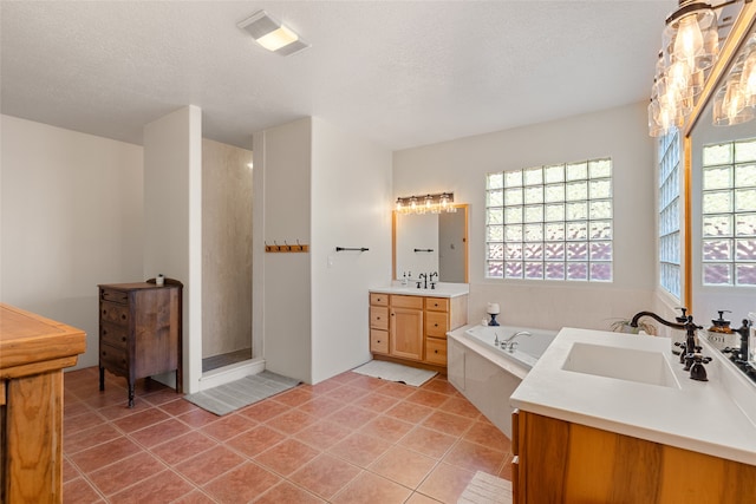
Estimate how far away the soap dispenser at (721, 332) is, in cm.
131.1
